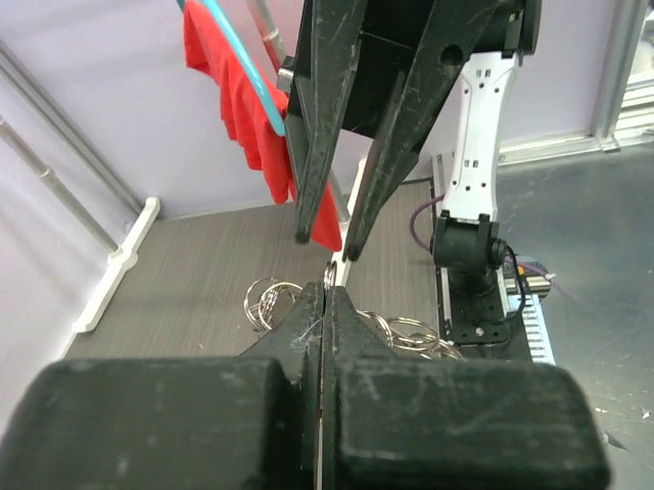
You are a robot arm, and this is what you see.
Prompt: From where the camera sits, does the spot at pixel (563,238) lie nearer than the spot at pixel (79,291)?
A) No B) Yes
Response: B

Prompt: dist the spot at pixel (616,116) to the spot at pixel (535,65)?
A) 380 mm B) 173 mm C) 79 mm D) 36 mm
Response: B

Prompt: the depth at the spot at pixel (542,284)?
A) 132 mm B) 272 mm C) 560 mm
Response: C

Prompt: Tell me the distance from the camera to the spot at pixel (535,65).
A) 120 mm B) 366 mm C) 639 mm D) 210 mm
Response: C

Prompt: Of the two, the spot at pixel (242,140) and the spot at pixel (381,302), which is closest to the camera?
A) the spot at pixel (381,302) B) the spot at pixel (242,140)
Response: B

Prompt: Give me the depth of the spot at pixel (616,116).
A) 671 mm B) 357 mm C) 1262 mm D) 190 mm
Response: A

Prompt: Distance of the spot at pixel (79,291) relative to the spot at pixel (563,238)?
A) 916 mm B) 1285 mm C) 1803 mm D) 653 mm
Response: A

